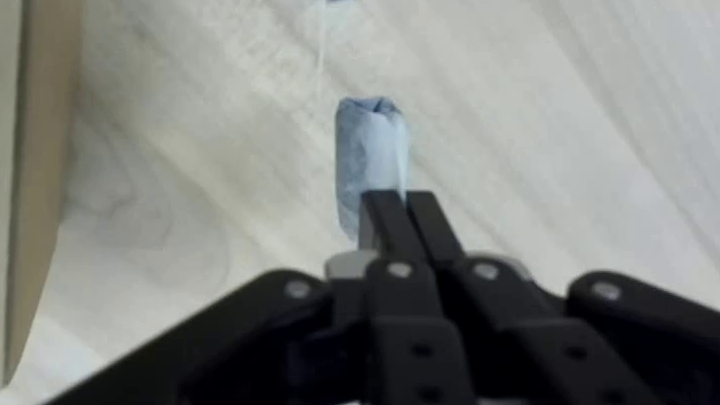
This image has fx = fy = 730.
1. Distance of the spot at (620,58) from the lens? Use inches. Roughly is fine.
10 inches
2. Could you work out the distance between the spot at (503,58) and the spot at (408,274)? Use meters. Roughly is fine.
0.14 meters
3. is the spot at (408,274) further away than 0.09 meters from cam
yes
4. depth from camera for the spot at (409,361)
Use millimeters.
98 millimeters
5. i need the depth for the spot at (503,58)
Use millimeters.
250 millimeters
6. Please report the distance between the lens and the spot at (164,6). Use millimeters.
222 millimeters
